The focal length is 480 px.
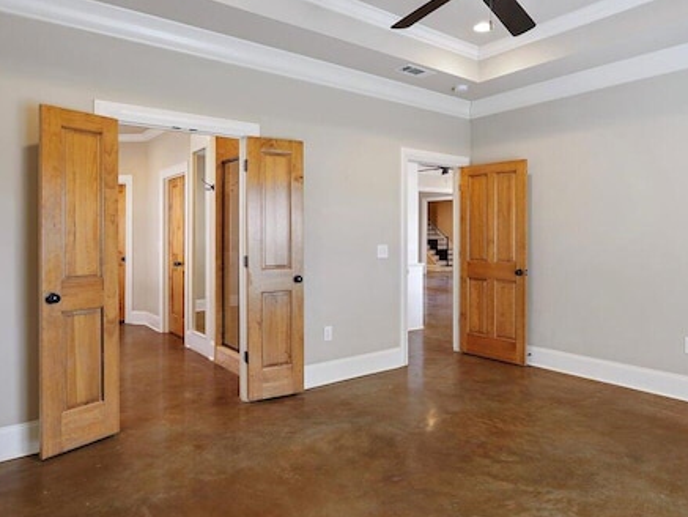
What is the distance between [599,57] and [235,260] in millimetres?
4177

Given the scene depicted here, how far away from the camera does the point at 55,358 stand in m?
3.24

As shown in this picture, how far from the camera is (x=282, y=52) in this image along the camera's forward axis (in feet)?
14.1

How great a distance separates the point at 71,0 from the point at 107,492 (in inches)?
123

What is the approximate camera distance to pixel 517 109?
207 inches

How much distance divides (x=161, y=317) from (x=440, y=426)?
5.00 meters

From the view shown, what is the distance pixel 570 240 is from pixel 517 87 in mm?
1762

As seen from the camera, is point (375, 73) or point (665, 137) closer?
point (665, 137)

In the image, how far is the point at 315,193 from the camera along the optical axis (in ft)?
15.3

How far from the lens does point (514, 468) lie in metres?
2.87

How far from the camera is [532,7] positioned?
3940mm

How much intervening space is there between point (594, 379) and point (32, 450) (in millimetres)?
4671

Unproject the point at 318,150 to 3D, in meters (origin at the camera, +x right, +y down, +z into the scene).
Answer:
(-0.22, -1.04, 4.67)

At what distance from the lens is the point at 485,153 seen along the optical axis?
5.68 meters

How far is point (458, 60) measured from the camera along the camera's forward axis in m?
4.79

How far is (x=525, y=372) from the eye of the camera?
488 centimetres

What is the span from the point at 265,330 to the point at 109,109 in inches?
80.5

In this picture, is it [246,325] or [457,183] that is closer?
[246,325]

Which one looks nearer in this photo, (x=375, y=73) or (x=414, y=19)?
(x=414, y=19)

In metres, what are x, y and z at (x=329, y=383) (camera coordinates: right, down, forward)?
(-0.12, 1.21, 4.68)

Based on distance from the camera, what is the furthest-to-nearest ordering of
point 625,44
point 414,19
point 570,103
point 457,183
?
point 457,183 → point 570,103 → point 625,44 → point 414,19

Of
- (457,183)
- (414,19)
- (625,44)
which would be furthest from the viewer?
(457,183)

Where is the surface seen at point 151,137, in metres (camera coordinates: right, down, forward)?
(-2.83, -1.80, 7.51)
